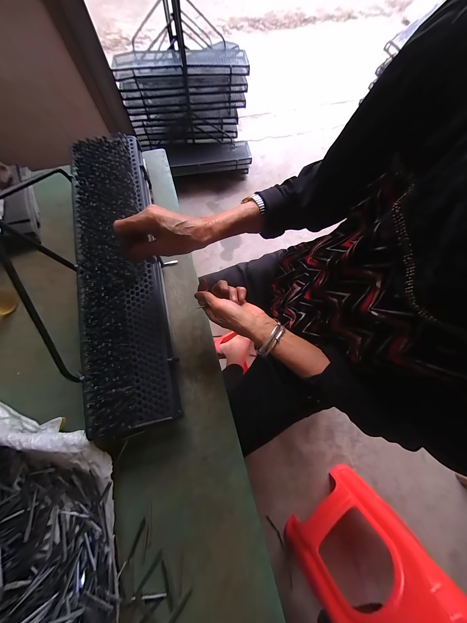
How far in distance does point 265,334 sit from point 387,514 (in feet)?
3.007

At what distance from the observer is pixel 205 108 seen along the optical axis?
105.4cm

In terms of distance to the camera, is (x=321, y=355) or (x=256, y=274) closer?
(x=321, y=355)

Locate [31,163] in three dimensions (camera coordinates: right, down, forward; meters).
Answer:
(-1.159, -0.849, 1.149)

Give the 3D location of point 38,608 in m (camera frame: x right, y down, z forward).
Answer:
(-0.282, 0.430, 0.290)

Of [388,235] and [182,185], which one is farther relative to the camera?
[182,185]

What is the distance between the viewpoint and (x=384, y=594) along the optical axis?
0.733 m

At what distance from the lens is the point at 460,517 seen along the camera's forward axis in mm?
871

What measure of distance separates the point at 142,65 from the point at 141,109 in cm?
16.8

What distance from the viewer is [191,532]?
35.0 centimetres

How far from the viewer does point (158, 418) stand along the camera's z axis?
1.083 ft

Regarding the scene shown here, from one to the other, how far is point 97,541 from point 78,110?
175.6 cm

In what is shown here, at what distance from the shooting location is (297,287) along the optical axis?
375 millimetres

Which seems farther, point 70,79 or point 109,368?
point 70,79

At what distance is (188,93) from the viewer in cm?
98.4

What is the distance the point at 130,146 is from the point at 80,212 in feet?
0.628

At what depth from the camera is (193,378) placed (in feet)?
1.328

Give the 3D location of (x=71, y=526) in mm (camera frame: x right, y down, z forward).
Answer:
(-275, 364, 339)

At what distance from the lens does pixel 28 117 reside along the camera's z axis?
1008 mm

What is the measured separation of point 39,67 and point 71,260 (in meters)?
1.103

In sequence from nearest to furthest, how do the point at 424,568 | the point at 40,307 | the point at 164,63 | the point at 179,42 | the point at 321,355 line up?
the point at 321,355, the point at 40,307, the point at 424,568, the point at 164,63, the point at 179,42

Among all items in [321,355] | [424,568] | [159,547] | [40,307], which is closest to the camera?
[321,355]

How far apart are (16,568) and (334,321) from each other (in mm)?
620
